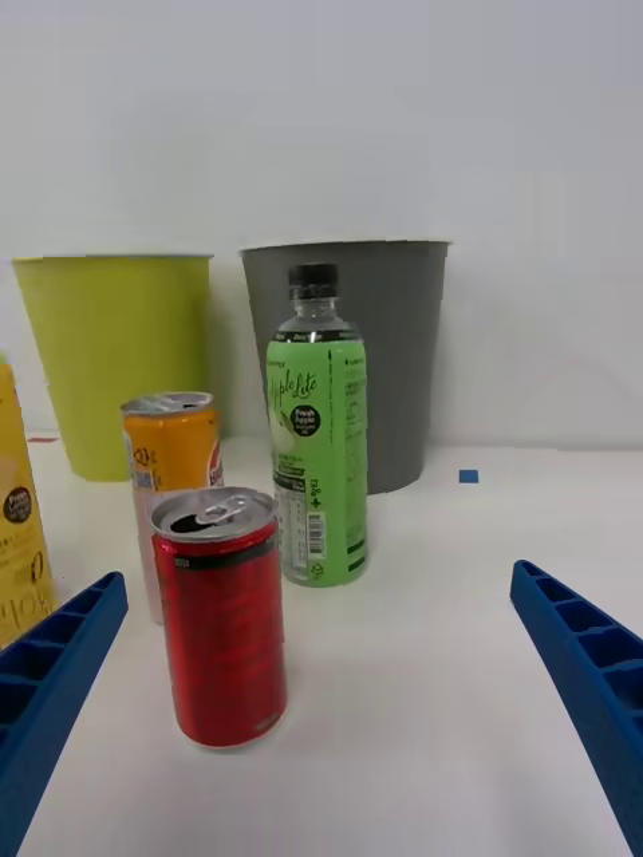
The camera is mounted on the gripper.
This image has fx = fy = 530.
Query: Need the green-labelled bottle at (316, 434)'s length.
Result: About 186 mm, I think.
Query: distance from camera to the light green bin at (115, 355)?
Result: It's roughly 511 mm from the lens.
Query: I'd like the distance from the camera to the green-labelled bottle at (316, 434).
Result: The camera is 320 mm from the green-labelled bottle at (316, 434).
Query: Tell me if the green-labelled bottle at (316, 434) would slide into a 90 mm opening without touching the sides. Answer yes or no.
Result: yes
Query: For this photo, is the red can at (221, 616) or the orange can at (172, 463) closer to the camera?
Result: The red can, it seems.
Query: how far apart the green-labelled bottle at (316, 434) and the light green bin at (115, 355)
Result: It's about 285 mm.
